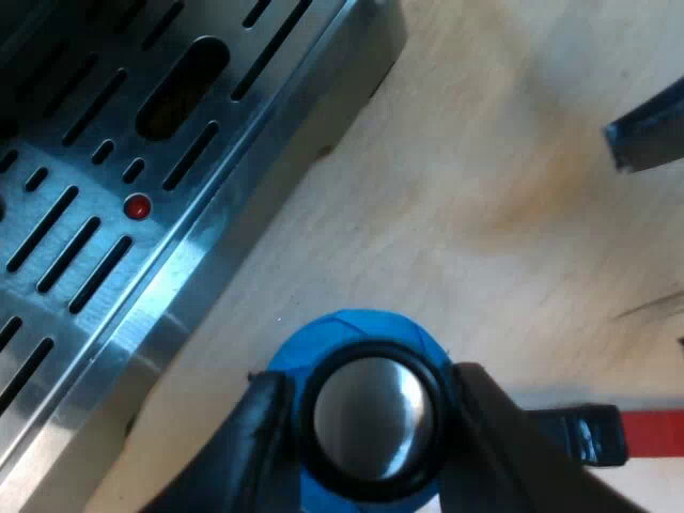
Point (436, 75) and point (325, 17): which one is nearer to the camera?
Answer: Pretty sure it's point (325, 17).
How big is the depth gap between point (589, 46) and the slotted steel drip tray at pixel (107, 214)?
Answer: by 9.0 cm
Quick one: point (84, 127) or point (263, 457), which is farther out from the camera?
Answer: I'd go with point (84, 127).
